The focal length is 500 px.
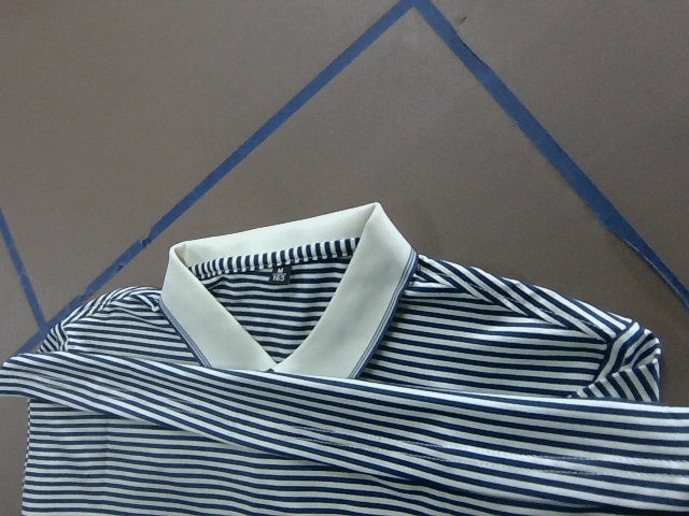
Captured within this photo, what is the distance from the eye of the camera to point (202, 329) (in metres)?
0.354

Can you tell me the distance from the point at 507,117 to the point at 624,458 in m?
0.192

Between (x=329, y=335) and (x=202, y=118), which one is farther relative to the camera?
(x=202, y=118)

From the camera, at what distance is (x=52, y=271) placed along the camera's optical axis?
1.389 feet

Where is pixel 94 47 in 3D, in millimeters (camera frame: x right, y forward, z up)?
(-224, 442, 186)

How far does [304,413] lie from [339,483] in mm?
46

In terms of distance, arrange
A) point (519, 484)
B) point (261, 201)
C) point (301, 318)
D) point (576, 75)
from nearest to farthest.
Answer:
point (519, 484)
point (576, 75)
point (301, 318)
point (261, 201)

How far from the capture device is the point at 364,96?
33.3 cm

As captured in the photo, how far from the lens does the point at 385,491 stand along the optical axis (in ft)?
0.945

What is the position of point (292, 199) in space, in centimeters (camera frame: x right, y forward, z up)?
(-3.7, 34.4, 3.9)

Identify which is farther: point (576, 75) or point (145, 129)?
point (145, 129)

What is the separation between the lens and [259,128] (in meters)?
0.362

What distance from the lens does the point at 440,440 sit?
0.898 ft

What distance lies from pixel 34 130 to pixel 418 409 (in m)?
0.424

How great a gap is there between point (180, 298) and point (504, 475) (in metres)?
0.243

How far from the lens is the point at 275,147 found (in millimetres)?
355

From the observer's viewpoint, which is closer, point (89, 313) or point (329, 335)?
point (329, 335)

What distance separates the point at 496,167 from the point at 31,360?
0.380 m

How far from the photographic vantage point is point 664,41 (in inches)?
10.53

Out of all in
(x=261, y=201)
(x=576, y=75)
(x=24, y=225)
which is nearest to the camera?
(x=576, y=75)

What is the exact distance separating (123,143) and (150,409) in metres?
0.215

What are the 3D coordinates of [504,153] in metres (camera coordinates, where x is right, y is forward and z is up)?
(0.093, 0.293, 0.061)

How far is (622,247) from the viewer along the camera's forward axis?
0.264 metres
